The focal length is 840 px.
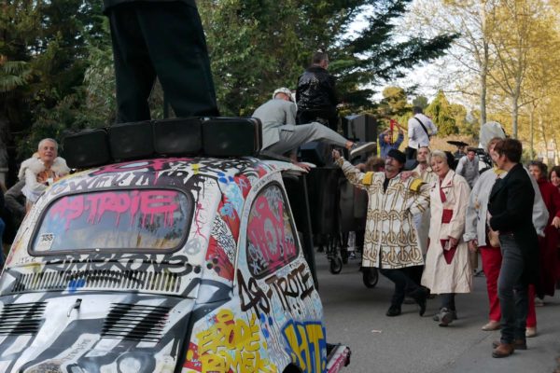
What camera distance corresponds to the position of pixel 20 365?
350cm

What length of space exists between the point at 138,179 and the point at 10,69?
69.2 feet

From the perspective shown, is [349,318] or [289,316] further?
[349,318]

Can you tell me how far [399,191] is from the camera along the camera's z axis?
10.2m

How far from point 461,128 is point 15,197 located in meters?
61.3

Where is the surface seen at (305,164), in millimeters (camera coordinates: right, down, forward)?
(195, -166, 6387)

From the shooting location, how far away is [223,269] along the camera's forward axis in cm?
389

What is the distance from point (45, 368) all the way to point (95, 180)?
1313mm

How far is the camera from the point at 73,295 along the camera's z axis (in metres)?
3.91

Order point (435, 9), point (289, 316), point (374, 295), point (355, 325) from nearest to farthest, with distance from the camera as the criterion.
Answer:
point (289, 316)
point (355, 325)
point (374, 295)
point (435, 9)

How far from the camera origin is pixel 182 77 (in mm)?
5176

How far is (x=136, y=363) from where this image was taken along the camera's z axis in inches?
136

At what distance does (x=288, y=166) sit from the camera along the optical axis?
201 inches

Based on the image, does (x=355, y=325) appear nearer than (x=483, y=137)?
Yes

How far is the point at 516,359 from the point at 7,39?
20849mm

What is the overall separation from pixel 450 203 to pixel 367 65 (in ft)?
87.6

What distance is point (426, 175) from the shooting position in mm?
12438

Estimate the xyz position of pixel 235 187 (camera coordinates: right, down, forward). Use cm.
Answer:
(-22, 1, 426)

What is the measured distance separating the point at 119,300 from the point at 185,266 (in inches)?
13.3

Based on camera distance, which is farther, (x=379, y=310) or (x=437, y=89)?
(x=437, y=89)

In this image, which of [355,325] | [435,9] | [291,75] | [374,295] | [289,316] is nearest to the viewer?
[289,316]

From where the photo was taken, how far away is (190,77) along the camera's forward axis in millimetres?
5184

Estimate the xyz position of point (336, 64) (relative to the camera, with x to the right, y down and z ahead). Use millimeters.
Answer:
(2018, -4352, 30078)
